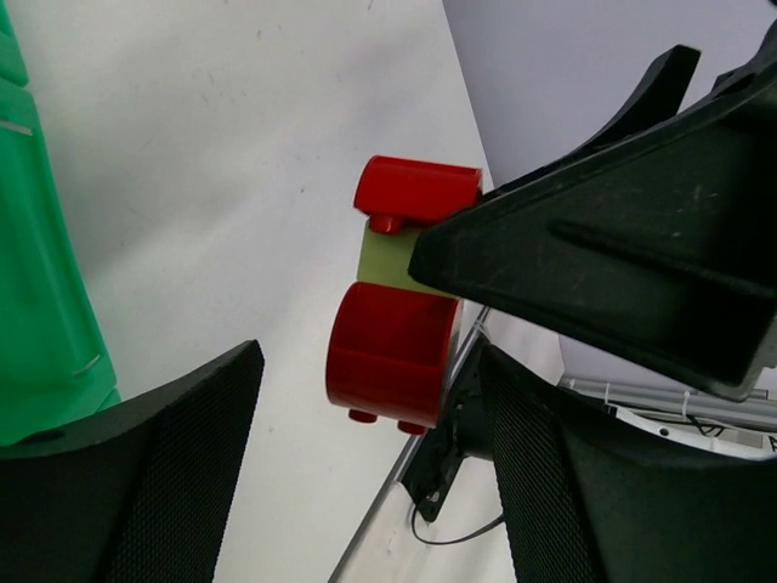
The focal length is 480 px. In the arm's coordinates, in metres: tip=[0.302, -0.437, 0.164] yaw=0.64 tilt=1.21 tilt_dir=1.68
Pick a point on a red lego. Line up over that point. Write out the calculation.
Red lego: at (401, 191)
Spot straight below the gripper: (368, 351)
Gap right in the picture ≈ -0.014 m, after correcting for the viewing angle (in raw pixels, the point is right of the landing spot)
Gap up in the picture ≈ 0.044 m
Picture right, in the arm's axes = (cos(yaw), sin(yaw)) = (cos(0.64), sin(0.64)) = (0.802, 0.597)
Picture up, in the arm's axes = (-sin(yaw), cos(yaw)) = (-0.597, 0.802)
Move = gap right * picture right + gap up * picture up = -0.014 * (0.802, 0.597) + 0.044 * (-0.597, 0.802) = (-0.037, 0.027) m
Goal = tip + move = (0.302, -0.437) + (-0.037, 0.027) = (0.265, -0.410) m
Length of the move = sqrt((-0.037)^2 + 0.027^2) = 0.046 m
Lined up before moving (within 0.02 m)? 0.046 >= 0.02, so no
